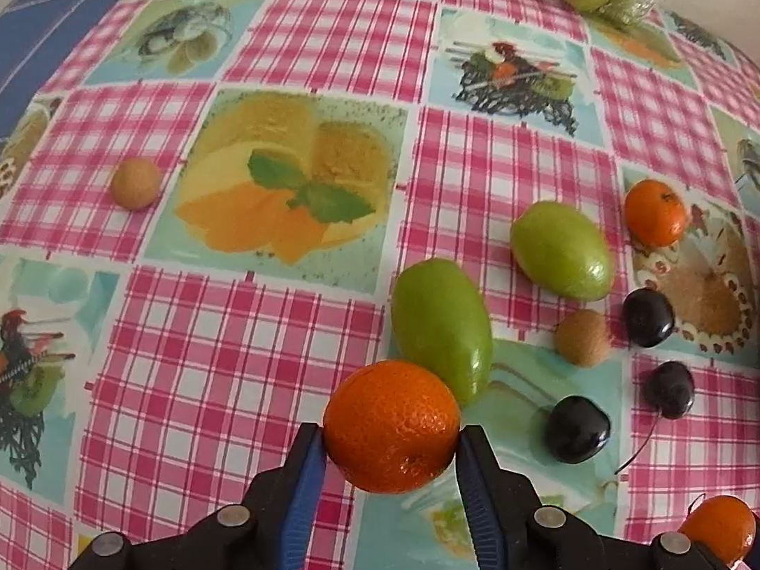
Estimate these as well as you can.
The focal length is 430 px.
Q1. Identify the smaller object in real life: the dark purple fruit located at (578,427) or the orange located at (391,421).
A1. dark purple fruit

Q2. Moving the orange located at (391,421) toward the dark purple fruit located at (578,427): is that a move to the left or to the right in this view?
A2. right

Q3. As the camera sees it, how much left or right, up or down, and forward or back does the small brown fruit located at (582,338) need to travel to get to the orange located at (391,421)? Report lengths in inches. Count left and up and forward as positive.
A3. [+3.1, -0.7, -2.1]

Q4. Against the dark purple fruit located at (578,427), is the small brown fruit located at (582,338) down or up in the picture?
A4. up

